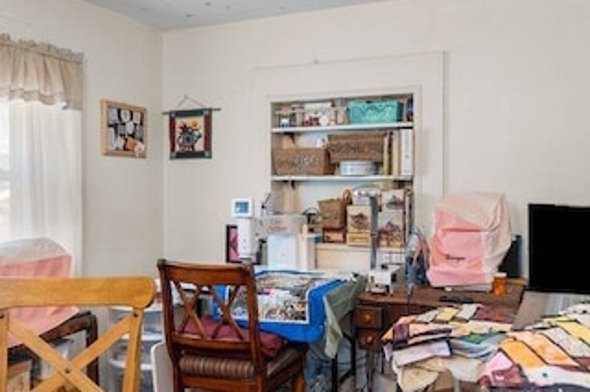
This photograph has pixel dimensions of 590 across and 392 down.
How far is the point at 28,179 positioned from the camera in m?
2.82

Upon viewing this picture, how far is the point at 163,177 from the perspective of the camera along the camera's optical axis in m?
3.83

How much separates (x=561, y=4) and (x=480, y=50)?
0.44 meters

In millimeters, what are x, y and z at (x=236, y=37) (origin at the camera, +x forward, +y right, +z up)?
(3635, -378, 1023)

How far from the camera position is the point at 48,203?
292 centimetres

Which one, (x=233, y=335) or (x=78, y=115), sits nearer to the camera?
(x=233, y=335)

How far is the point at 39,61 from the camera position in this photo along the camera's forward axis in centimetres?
286

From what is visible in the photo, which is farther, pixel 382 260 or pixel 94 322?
pixel 382 260

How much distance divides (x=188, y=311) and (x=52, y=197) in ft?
3.56

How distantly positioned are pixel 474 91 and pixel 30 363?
2.56 m

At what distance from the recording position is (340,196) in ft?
11.2

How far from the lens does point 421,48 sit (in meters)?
3.18

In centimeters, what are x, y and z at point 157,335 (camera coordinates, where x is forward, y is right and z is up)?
(298, -74, -75)

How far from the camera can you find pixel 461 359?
1.64 m

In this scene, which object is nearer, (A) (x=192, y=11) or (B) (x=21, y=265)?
(B) (x=21, y=265)

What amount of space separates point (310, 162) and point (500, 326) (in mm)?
1745

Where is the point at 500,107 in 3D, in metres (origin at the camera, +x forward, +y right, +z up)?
(3.03, 1.10, 0.47)

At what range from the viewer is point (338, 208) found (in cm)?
330

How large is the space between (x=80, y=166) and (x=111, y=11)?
99 cm

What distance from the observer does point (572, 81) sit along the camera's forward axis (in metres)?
2.89

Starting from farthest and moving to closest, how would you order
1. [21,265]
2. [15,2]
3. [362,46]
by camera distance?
1. [362,46]
2. [15,2]
3. [21,265]

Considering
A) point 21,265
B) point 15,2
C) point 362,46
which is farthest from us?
point 362,46

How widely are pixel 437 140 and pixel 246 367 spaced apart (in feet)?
5.34
